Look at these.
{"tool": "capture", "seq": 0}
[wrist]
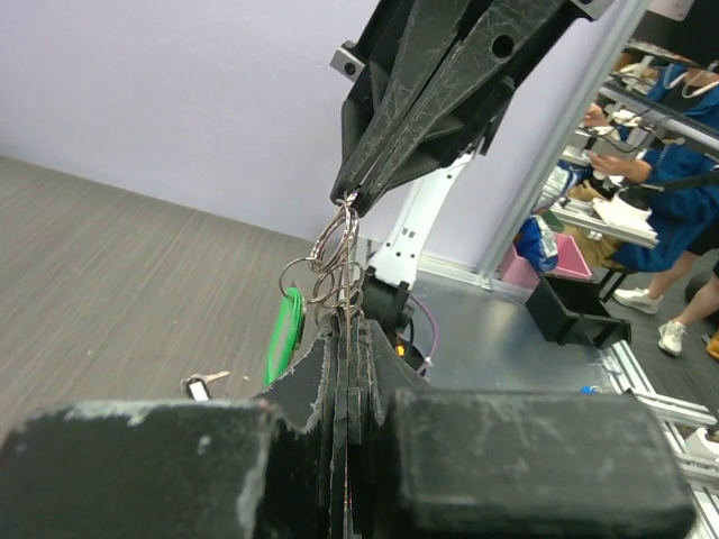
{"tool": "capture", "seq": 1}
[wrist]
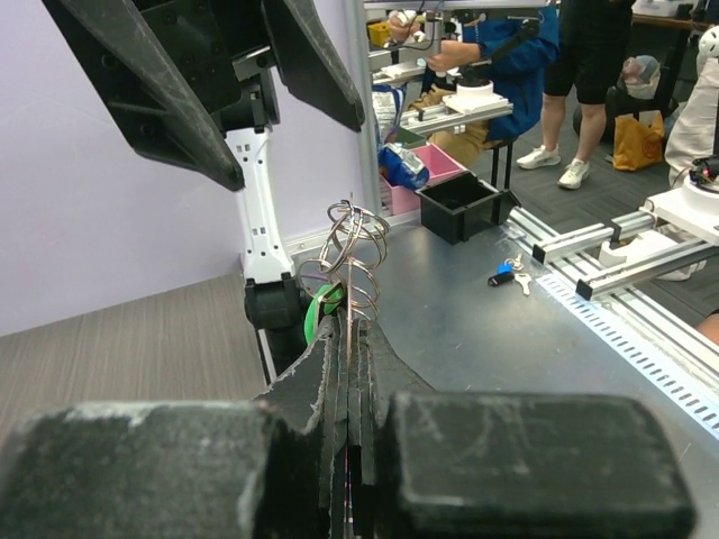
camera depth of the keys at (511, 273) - 75.8 centimetres.
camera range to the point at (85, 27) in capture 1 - 14.9 centimetres.
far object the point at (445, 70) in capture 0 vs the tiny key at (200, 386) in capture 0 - The tiny key at (200, 386) in capture 0.
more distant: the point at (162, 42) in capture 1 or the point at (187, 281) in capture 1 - The point at (187, 281) in capture 1.
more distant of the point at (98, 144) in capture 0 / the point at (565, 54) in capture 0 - The point at (98, 144) in capture 0.
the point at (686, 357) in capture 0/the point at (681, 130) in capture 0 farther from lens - The point at (686, 357) in capture 0.
